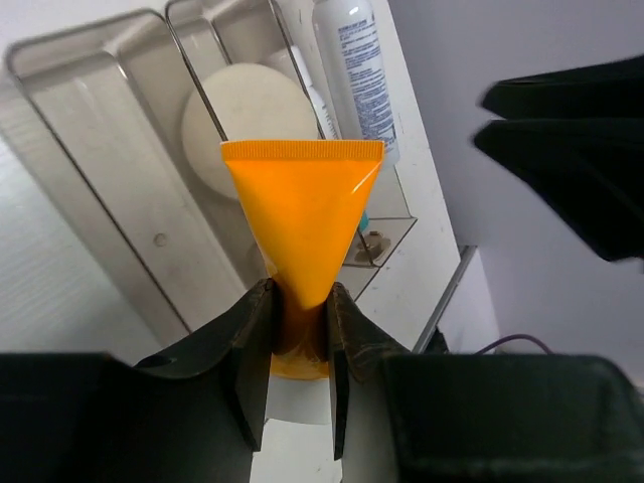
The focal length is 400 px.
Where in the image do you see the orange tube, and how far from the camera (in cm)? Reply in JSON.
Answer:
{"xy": [302, 211], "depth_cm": 12.2}

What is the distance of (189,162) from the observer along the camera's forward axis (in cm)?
27.1

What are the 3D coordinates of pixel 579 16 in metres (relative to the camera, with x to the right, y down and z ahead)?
(0.282, -0.244, 0.417)

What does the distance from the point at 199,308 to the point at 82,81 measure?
0.16m

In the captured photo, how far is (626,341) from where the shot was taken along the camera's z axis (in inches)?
24.83

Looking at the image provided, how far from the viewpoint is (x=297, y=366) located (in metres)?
0.14

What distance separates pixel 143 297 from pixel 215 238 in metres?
0.07

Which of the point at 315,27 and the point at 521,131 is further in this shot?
the point at 315,27

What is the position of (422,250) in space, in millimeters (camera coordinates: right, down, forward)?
(146, 6, 534)

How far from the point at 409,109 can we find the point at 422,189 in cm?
10.6

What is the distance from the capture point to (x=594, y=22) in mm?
414

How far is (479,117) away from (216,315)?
44.3 centimetres

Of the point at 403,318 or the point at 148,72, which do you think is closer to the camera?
the point at 148,72

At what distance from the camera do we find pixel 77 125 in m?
0.22

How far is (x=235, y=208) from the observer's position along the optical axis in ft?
0.99

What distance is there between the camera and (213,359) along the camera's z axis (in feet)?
0.25

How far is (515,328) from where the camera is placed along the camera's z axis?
748mm

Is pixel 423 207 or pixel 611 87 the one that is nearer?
pixel 611 87
